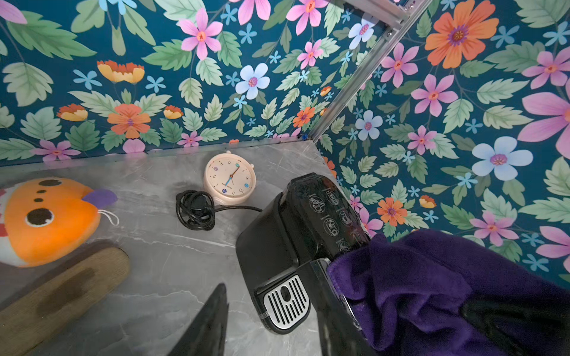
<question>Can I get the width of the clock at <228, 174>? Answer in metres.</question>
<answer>My estimate is 0.122m.</answer>
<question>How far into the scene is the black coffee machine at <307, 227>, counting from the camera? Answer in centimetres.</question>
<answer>26.4cm, roughly.</answer>
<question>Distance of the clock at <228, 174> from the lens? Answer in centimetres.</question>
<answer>It's about 48.9cm away.</answer>
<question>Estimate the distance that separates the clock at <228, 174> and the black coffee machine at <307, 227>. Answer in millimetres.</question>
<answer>Around 284mm, point to point.</answer>
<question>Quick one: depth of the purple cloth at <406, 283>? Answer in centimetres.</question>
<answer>Roughly 17.5cm.</answer>
